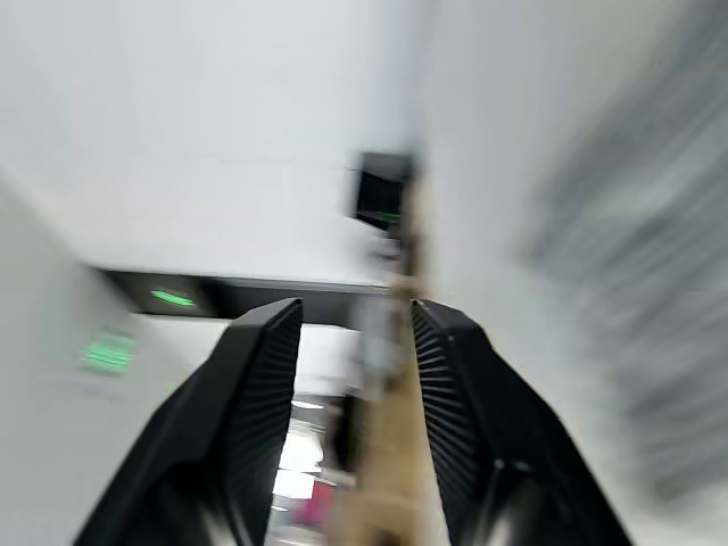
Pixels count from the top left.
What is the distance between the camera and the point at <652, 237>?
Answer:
5.4 in or so.
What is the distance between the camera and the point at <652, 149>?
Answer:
5.5 in or so.
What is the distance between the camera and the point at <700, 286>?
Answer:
4.6 in or so.
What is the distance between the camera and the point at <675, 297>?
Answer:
4.9 in or so.
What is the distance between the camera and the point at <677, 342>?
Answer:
4.9 in or so.
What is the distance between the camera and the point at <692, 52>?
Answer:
5.0 in or so.
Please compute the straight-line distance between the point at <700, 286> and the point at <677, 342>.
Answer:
Just about 0.8 in.
